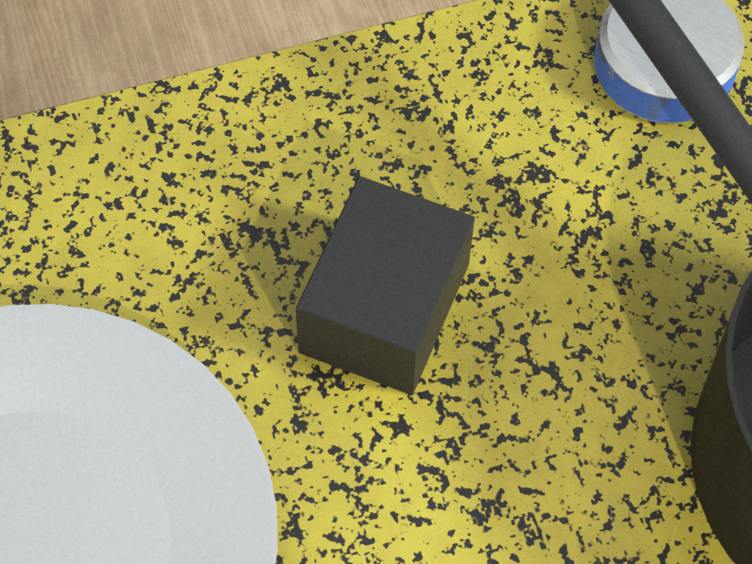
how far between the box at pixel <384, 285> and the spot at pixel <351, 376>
Around 6.6 cm.
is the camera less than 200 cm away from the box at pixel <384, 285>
Yes.
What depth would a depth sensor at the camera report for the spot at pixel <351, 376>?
Around 94.6 cm.
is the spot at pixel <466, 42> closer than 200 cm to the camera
Yes.
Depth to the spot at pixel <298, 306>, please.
Around 90.1 cm.
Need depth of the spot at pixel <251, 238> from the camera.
Around 98.4 cm.
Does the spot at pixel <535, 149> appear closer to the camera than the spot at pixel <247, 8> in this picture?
Yes.
